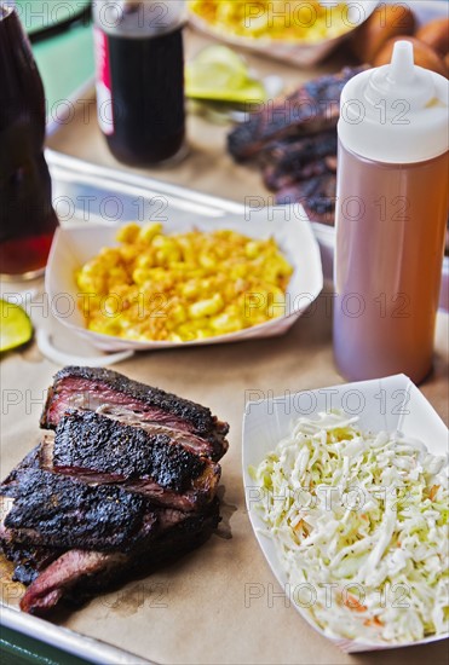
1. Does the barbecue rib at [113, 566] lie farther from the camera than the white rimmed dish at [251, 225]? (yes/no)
no
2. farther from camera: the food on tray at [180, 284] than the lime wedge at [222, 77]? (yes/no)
no
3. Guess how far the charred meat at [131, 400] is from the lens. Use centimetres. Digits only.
69.1
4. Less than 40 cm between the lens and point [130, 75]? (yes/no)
no
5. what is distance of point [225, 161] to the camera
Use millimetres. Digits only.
908
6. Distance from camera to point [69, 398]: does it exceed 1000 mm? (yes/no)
no
